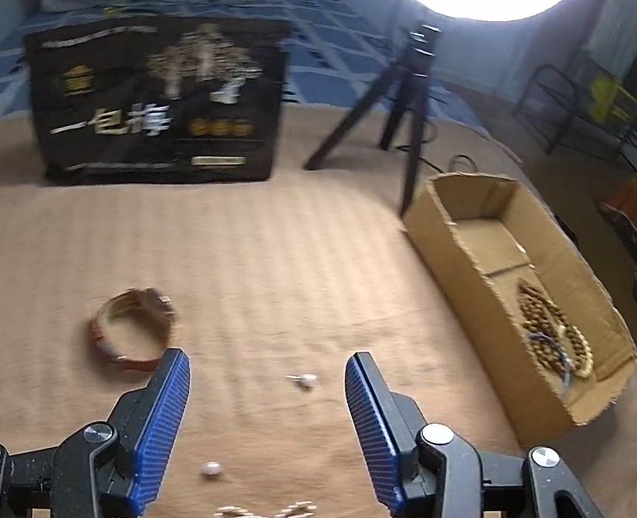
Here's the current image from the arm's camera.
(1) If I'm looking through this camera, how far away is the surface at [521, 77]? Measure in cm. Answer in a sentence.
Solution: The surface at [521, 77] sits 189.0 cm from the camera.
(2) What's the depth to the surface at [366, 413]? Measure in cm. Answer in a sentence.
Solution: Looking through the camera, the surface at [366, 413] is about 9.6 cm away.
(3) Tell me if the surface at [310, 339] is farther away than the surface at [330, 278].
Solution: No.
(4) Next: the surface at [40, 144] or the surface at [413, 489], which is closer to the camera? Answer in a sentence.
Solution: For the surface at [40, 144] versus the surface at [413, 489], closer to the camera is the surface at [413, 489].
